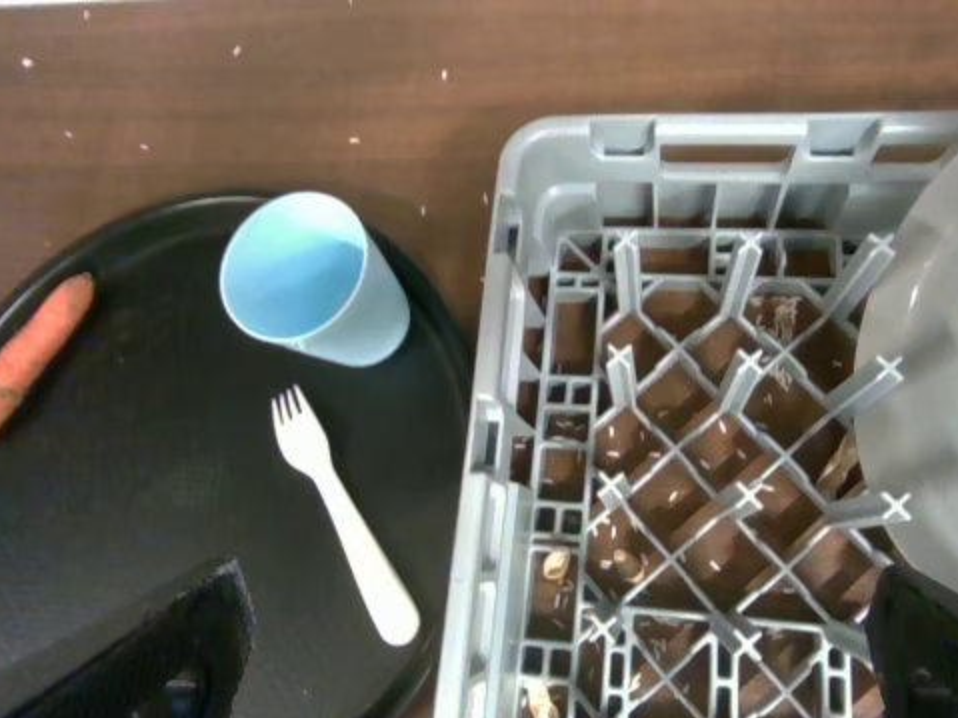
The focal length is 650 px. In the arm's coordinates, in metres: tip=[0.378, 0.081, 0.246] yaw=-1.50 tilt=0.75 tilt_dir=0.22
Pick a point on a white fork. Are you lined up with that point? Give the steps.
White fork: pixel (301, 433)
Going straight down, the gripper lands at: (620, 579)
Offset right in the image ≈ -0.178 m
Offset up in the image ≈ 0.076 m
Image right, in the arm's axes = (cos(yaw), sin(yaw)) = (cos(-1.50), sin(-1.50)) = (0.071, -0.997)
Image up, in the arm's axes = (-sin(yaw), cos(yaw)) = (0.997, 0.071)
Move = offset right * image right + offset up * image up = -0.178 * (0.071, -0.997) + 0.076 * (0.997, 0.071) = (0.063, 0.183) m
New position = tip + move = (0.378, 0.081) + (0.063, 0.183) = (0.441, 0.264) m
Distance to move = sqrt(0.063^2 + 0.183^2) = 0.194 m
Lined up (within 0.02 m)? 0.194 >= 0.02, so no
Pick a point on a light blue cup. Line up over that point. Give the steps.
Light blue cup: pixel (309, 289)
Going straight down, the gripper lands at: (620, 579)
Offset right in the image ≈ -0.166 m
Offset up in the image ≈ 0.149 m
Image right, in the arm's axes = (cos(yaw), sin(yaw)) = (cos(-1.50), sin(-1.50)) = (0.071, -0.997)
Image up, in the arm's axes = (-sin(yaw), cos(yaw)) = (0.997, 0.071)
Move = offset right * image right + offset up * image up = -0.166 * (0.071, -0.997) + 0.149 * (0.997, 0.071) = (0.137, 0.176) m
New position = tip + move = (0.378, 0.081) + (0.137, 0.176) = (0.515, 0.257) m
Distance to move = sqrt(0.137^2 + 0.176^2) = 0.223 m
Lined up to begin with (within 0.02 m)? 0.223 >= 0.02, so no
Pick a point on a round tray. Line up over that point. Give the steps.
Round tray: pixel (131, 481)
Going straight down, the gripper lands at: (620, 579)
Offset right in the image ≈ -0.290 m
Offset up in the image ≈ 0.051 m
Image right, in the arm's axes = (cos(yaw), sin(yaw)) = (cos(-1.50), sin(-1.50)) = (0.071, -0.997)
Image up, in the arm's axes = (-sin(yaw), cos(yaw)) = (0.997, 0.071)
Move = offset right * image right + offset up * image up = -0.290 * (0.071, -0.997) + 0.051 * (0.997, 0.071) = (0.030, 0.293) m
New position = tip + move = (0.378, 0.081) + (0.030, 0.293) = (0.408, 0.374) m
Distance to move = sqrt(0.030^2 + 0.293^2) = 0.295 m
Lined up to begin with (within 0.02 m)? 0.295 >= 0.02, so no
